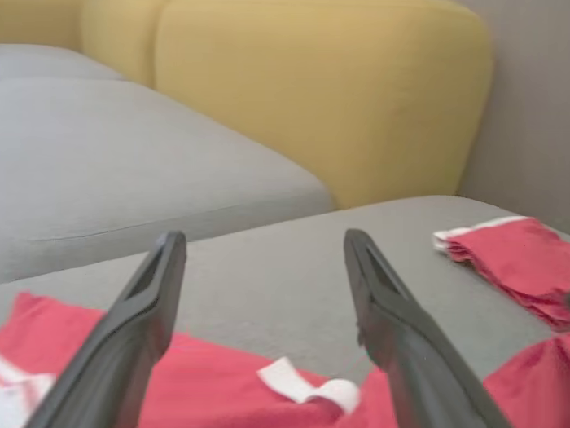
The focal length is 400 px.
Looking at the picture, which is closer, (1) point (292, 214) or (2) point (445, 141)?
(1) point (292, 214)

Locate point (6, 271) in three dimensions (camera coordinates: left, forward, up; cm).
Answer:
(33.1, 44.9, -6.8)

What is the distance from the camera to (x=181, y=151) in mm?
714

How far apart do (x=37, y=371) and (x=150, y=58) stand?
151.2cm

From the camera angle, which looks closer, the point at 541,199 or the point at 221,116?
the point at 541,199

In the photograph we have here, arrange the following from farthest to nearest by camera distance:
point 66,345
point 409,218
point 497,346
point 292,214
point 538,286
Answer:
point 292,214 → point 409,218 → point 538,286 → point 497,346 → point 66,345

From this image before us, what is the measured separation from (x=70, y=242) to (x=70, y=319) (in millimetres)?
224

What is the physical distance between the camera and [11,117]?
823 mm

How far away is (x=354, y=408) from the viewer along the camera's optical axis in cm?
23.5

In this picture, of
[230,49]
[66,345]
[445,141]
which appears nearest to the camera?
[66,345]

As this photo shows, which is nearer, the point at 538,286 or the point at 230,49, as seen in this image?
the point at 538,286

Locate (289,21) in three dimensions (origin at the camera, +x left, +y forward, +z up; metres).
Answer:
(-0.010, 0.874, 0.425)

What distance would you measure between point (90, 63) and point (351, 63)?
4.836 feet

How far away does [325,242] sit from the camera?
45.6 cm

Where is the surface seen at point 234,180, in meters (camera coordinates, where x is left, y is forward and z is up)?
(0.084, 0.656, 0.055)

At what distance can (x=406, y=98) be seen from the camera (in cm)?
69.8

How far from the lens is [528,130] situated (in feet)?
2.67

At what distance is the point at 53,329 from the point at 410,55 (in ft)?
2.15

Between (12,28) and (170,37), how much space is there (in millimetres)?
1496

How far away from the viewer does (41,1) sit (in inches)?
85.53

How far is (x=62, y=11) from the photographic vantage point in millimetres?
2235

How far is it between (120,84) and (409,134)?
1.02 m

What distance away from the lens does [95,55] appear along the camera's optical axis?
2080 millimetres
